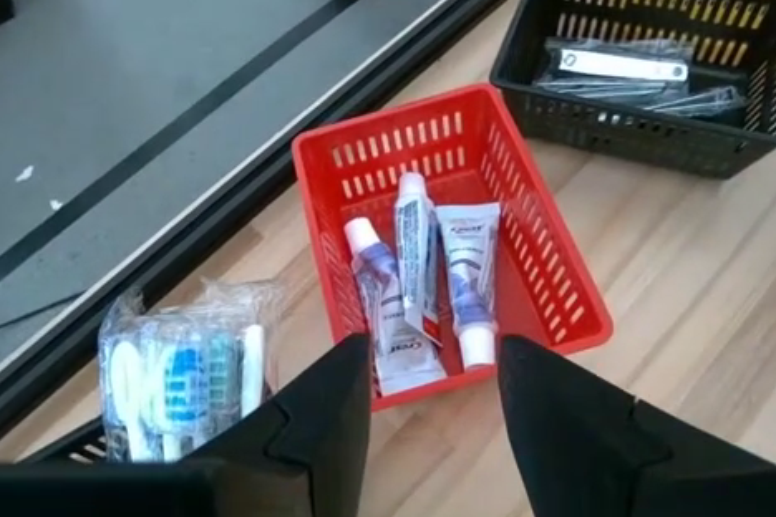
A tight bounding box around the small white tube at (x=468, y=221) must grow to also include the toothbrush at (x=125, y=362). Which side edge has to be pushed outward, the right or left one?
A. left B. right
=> A. left
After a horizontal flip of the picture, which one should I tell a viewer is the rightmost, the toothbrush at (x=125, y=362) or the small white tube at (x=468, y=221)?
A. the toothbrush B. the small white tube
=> A. the toothbrush
